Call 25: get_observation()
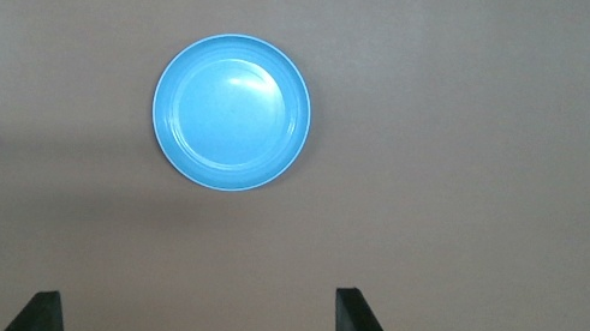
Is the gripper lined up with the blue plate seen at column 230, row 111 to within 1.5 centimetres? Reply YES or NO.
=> NO
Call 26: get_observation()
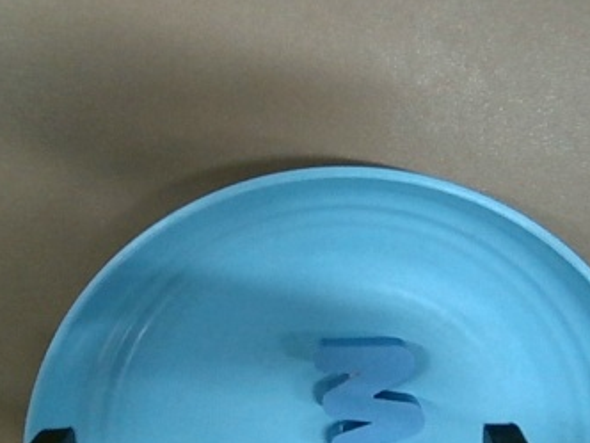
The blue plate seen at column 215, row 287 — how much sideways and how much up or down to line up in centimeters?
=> Go 2.4 centimetres to the left and 2.1 centimetres up.
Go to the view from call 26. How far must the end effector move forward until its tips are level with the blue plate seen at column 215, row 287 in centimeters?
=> 5.8 centimetres.
